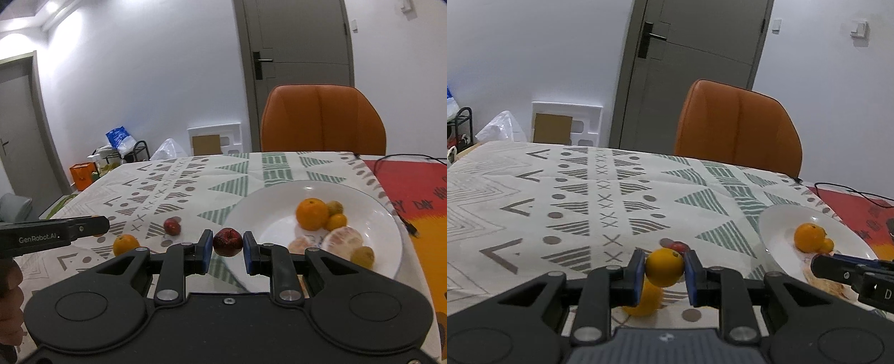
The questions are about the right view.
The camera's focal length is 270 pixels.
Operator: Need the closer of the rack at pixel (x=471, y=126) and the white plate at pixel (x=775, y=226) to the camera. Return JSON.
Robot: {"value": "white plate"}
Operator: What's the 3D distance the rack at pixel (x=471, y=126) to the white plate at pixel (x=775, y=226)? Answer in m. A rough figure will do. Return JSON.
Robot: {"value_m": 1.88}
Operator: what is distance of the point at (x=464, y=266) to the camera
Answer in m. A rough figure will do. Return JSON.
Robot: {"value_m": 0.18}
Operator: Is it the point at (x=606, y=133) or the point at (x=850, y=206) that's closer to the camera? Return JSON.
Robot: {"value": "point at (x=850, y=206)"}
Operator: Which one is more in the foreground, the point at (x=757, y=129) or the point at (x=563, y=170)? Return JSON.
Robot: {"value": "point at (x=563, y=170)"}
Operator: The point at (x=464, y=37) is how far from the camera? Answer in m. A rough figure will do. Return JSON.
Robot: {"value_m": 1.14}
